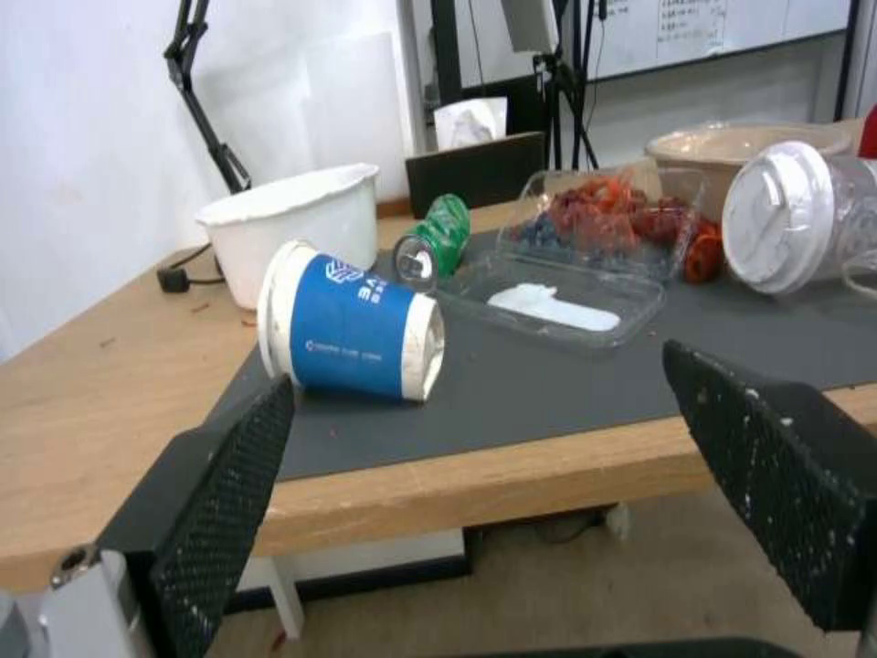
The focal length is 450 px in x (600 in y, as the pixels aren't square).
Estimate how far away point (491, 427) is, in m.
0.284
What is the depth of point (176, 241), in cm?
87.3
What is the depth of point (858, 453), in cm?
7.1
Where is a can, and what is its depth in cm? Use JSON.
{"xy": [339, 327], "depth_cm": 30.6}
